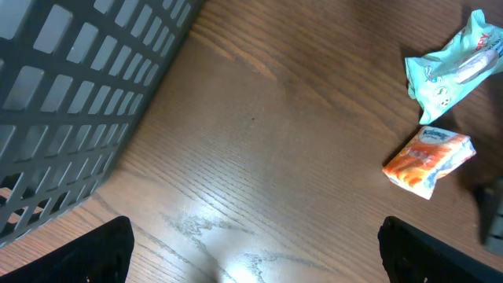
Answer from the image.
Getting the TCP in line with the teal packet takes 20.3 centimetres right and 1.9 centimetres up.
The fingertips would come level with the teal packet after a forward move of 19.9 centimetres.
